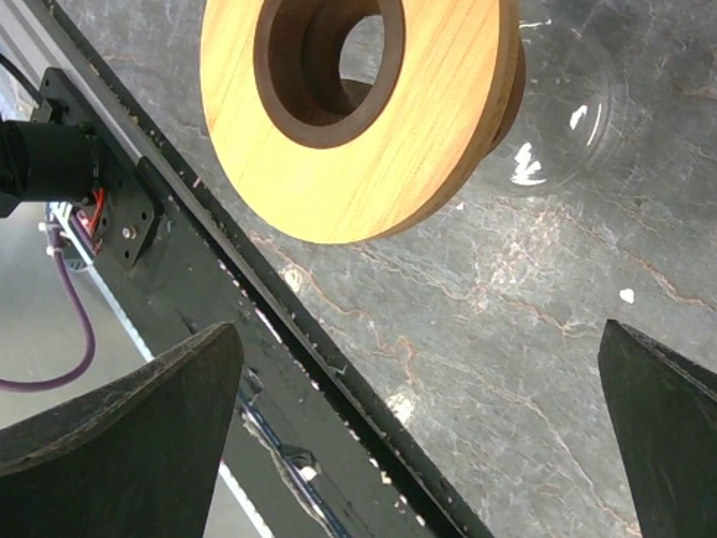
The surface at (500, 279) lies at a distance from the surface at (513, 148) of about 6.7 cm.
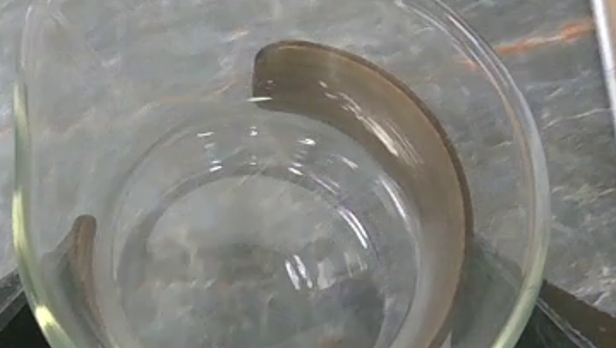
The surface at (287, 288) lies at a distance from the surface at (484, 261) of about 10.7 cm.
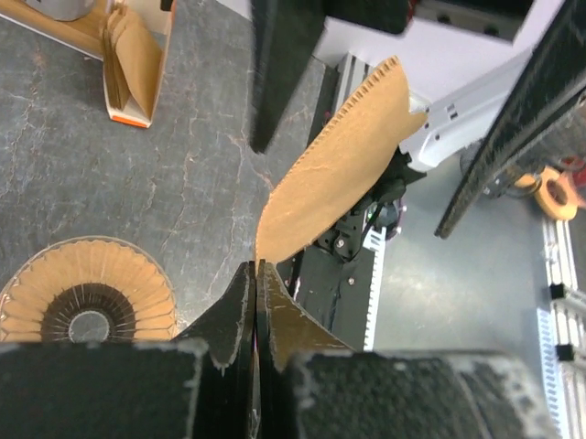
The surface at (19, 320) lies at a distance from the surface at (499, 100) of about 45.3 cm.
